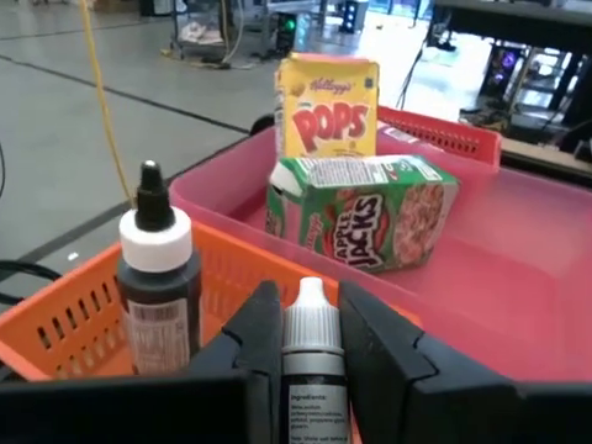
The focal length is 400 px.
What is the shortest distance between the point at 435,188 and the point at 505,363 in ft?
0.39

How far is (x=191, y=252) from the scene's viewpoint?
0.542 ft

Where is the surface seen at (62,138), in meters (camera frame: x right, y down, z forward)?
(-1.383, -0.493, 2.276)

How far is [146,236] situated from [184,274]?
2.3 centimetres

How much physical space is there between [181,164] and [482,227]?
201.5cm

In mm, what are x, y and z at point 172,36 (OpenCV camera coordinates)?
(-1513, -2260, 4778)

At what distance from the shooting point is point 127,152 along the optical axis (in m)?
2.23

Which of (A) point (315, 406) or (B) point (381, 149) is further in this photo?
(B) point (381, 149)

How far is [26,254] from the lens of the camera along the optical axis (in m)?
1.44

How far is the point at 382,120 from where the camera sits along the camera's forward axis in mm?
457

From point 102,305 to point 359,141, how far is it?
0.21 metres

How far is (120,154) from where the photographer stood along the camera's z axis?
2.19m

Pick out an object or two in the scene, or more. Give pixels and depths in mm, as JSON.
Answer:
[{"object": "orange tray", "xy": [59, 323], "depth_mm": 176}, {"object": "white-capped bottle", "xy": [310, 358], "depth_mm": 87}, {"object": "pink tray", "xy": [567, 290], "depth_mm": 296}, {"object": "dark-capped bottle", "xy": [158, 286], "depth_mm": 153}]

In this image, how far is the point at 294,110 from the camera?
29.8 cm

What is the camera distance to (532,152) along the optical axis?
0.52 metres

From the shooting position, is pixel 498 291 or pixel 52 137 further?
pixel 52 137

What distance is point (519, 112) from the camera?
302.7 centimetres

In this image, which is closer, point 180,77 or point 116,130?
point 116,130
